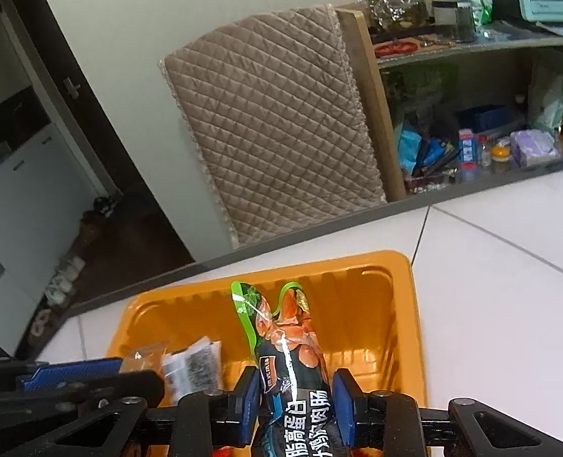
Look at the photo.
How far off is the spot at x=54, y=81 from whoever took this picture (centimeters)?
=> Roughly 242.4 centimeters.
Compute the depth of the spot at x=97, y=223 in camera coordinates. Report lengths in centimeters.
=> Around 252.2 centimeters.
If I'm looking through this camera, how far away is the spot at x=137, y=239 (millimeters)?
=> Around 2251 millimeters.
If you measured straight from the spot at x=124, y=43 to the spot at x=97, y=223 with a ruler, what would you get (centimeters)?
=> Roughly 185.9 centimeters in a straight line.
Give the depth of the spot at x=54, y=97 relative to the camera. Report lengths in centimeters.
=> Looks like 242.5 centimeters.
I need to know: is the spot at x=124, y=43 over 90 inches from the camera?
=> no
